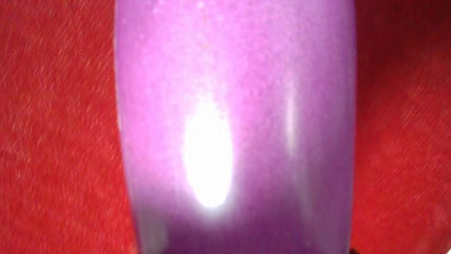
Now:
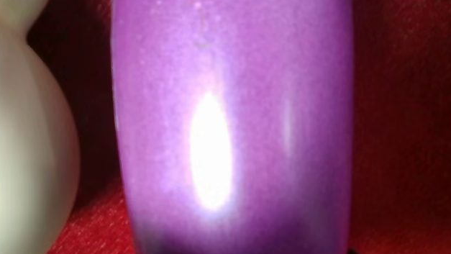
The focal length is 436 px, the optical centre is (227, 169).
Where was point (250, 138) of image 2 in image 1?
moved
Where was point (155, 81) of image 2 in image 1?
moved
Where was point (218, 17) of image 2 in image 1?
moved
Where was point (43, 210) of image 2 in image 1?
out of view
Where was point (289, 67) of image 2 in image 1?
moved
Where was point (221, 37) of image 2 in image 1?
moved
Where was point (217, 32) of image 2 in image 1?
moved
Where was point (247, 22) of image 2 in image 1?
moved
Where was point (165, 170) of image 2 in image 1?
moved
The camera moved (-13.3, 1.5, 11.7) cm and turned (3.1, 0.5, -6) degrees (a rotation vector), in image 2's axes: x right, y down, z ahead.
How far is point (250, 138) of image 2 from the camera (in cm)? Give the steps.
In image 1: it moved, so can't triangulate
Depth ~ 7.3 cm
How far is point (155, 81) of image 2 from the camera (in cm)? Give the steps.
In image 1: it moved, so can't triangulate
Depth ~ 7.4 cm
